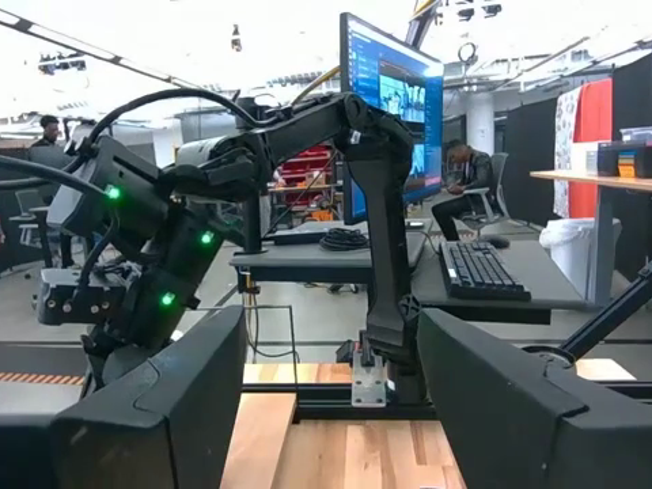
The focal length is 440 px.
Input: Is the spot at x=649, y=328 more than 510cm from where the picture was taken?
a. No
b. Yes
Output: a.
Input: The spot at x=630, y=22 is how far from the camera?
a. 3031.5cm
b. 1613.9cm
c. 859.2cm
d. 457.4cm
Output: d.
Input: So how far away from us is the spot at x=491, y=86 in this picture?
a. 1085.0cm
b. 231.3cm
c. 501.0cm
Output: c.
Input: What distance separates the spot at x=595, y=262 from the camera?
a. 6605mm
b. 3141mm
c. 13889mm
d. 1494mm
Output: b.
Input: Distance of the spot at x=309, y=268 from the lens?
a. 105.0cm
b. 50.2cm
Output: a.
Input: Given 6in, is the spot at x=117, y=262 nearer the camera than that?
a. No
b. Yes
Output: a.
